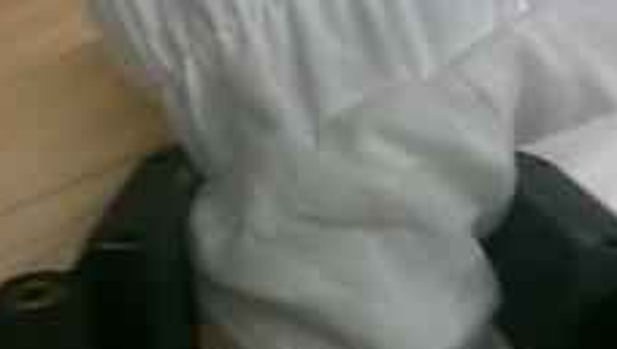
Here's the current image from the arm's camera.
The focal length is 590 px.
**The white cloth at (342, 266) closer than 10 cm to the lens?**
Yes

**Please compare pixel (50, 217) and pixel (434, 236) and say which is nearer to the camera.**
Pixel (434, 236)

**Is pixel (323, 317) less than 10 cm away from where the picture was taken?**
Yes

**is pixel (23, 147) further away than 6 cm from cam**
Yes

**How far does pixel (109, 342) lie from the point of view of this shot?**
7.1 cm

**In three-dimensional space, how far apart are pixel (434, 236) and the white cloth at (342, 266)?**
1.3 cm

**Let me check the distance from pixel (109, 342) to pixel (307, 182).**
3.3 cm

